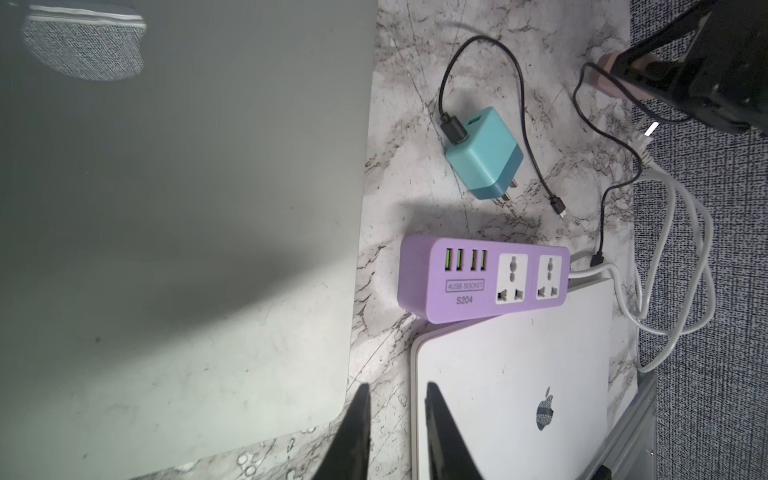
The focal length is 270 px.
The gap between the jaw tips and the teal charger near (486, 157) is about 15 cm.
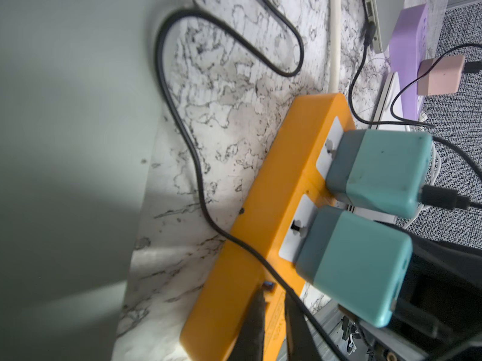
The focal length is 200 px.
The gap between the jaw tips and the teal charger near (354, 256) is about 4 cm.
